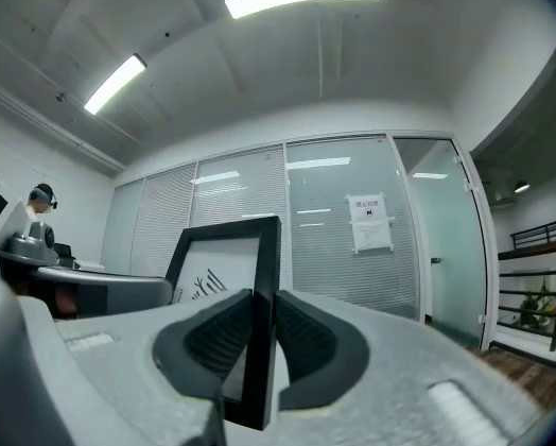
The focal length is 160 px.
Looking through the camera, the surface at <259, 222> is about 15 cm away.
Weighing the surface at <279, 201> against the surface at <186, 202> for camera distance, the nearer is the surface at <279, 201>.
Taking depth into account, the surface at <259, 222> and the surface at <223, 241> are 4 cm apart.
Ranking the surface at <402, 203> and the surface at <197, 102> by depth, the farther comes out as the surface at <197, 102>.
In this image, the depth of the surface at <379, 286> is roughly 122 cm.
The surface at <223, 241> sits 16 cm from the camera.
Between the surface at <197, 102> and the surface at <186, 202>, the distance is 191 cm.
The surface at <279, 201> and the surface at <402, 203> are 117 cm apart.
